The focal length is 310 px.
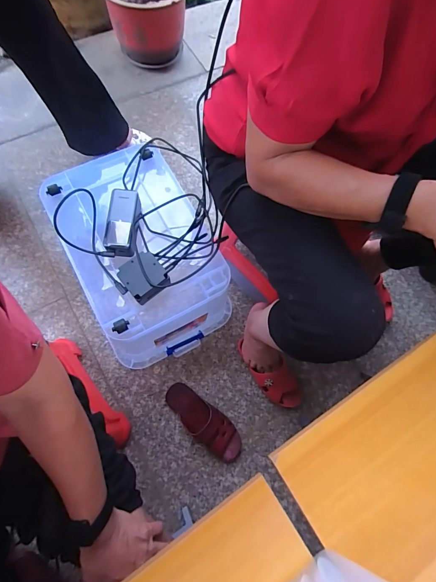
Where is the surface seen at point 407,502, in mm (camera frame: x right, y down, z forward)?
(206, 230, 343)

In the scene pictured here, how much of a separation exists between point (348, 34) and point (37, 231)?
871mm

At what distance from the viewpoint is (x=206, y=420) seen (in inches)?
29.33

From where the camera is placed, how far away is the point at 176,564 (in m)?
0.306

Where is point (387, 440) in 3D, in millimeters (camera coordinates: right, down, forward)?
(194, 171, 361)

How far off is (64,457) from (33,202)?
0.823 meters

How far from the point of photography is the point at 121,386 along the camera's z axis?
2.640 feet

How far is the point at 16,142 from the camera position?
94.6 cm

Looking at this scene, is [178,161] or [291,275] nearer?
[291,275]

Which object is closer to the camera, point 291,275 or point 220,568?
point 220,568

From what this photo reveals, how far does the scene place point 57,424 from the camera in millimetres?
316

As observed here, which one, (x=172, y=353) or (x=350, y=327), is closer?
(x=350, y=327)

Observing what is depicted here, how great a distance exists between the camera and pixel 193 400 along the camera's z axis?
77.8 centimetres

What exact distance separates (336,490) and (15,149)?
1.151 m

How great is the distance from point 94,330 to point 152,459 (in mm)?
358

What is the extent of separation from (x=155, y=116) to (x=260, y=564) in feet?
3.735

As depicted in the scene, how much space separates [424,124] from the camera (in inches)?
15.75

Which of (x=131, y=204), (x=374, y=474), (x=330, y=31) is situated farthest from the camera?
(x=131, y=204)

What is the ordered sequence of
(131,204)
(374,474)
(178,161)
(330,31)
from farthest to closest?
1. (178,161)
2. (131,204)
3. (374,474)
4. (330,31)

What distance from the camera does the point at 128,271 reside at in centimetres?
59.5

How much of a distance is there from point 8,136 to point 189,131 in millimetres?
551

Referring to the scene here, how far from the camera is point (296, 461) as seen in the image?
34.6cm

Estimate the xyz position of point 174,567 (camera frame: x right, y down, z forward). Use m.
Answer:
(-0.043, 0.270, 0.305)
